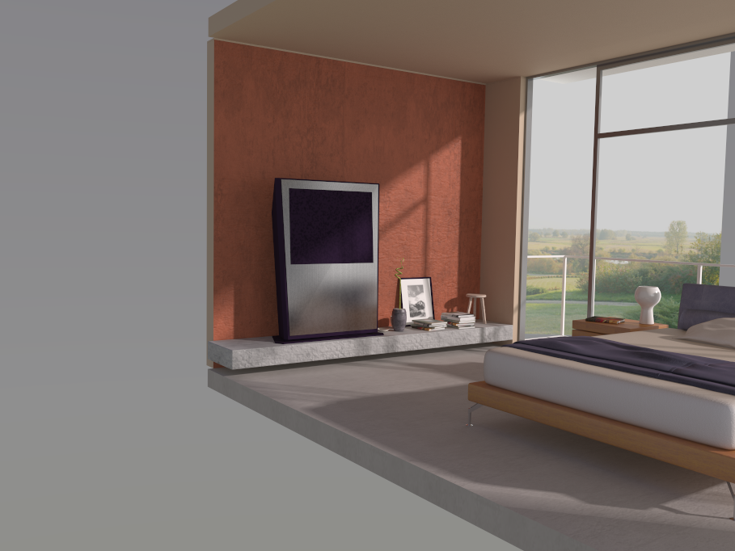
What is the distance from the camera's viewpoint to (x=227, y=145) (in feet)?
22.7

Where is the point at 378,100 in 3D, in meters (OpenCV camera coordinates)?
(0.12, -1.92, 7.86)

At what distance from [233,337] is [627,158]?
20737 mm

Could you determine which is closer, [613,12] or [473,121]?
[613,12]

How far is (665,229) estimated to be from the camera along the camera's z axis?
80.6 ft

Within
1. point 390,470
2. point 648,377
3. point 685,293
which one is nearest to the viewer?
point 648,377

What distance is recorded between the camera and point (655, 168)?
24.4m

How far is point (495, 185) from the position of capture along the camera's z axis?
863 centimetres

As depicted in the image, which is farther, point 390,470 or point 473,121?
point 473,121

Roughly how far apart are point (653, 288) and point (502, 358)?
2.27 m

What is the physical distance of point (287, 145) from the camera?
7.27 meters

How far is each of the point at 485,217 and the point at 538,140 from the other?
55.9 ft

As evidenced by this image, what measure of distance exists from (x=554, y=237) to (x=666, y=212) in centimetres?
385

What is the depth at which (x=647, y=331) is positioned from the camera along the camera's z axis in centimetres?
601

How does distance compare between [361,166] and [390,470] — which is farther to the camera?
[361,166]

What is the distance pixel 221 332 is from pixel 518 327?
3540 mm

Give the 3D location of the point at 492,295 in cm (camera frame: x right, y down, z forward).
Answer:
(152, 24, 872)

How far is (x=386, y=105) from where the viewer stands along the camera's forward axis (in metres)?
7.92

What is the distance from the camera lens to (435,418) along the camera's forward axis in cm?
532

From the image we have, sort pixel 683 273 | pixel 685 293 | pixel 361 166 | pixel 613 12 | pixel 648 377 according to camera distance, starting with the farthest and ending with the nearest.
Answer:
pixel 683 273 → pixel 361 166 → pixel 685 293 → pixel 613 12 → pixel 648 377

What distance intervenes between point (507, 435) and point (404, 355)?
3.03 metres

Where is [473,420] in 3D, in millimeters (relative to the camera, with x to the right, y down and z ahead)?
(779, 1067, 5275)

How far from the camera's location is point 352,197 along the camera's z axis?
728cm
